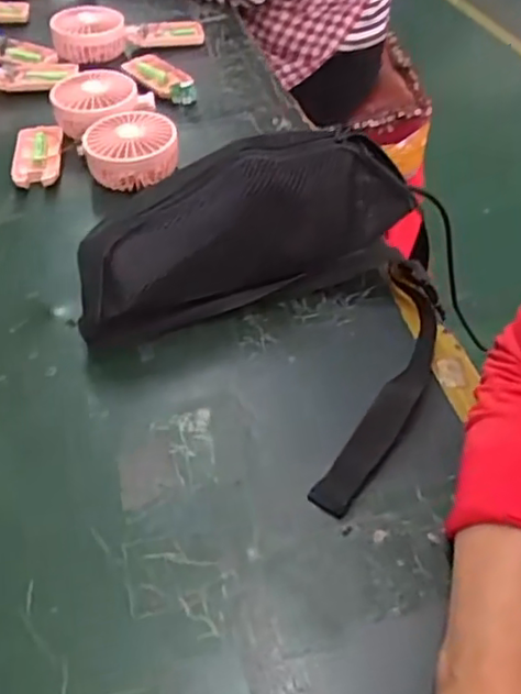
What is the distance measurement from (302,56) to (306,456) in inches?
29.11

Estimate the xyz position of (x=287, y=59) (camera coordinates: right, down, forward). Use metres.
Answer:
(0.039, -0.420, 1.010)

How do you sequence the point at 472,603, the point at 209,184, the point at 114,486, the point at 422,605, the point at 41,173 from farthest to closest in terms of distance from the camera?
the point at 41,173 → the point at 209,184 → the point at 114,486 → the point at 422,605 → the point at 472,603

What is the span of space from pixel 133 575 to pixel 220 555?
0.051 metres

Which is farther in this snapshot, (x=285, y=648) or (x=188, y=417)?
(x=188, y=417)

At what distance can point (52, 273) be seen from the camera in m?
0.575

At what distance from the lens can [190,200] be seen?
50.5 centimetres

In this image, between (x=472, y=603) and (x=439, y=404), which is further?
(x=439, y=404)

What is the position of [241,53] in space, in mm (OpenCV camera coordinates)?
(-24, -357, 836)

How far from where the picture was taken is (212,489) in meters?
0.439

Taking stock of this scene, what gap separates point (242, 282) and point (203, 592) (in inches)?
9.05

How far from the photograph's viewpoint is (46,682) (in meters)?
0.366

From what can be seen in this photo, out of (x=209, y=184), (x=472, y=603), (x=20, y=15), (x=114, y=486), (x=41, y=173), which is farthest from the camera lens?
(x=20, y=15)

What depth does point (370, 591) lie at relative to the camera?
39.5 centimetres

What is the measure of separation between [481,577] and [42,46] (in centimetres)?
75.6

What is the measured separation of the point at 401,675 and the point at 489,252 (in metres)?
1.440

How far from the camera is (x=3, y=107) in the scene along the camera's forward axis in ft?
2.504

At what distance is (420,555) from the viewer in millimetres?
408

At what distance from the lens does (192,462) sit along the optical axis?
453mm

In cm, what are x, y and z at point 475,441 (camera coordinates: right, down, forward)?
(12.1, 5.3, 40.4)

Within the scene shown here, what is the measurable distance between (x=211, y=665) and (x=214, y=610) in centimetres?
2.9

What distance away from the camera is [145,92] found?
722mm

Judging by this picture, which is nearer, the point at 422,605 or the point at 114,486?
the point at 422,605
